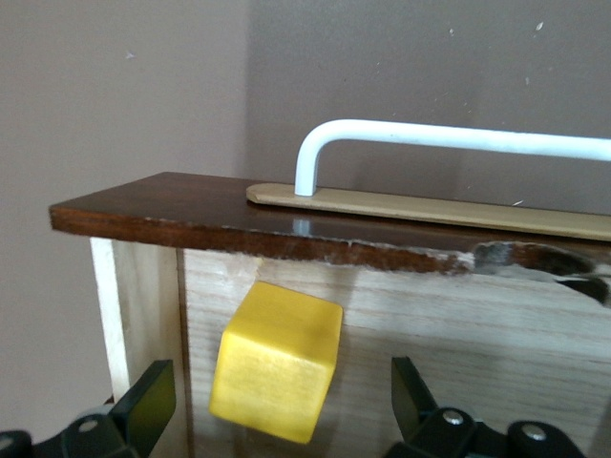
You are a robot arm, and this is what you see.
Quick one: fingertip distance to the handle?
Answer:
0.104 m
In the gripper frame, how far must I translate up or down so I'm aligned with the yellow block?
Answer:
Up by 0.006 m
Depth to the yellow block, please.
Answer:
0.153 m
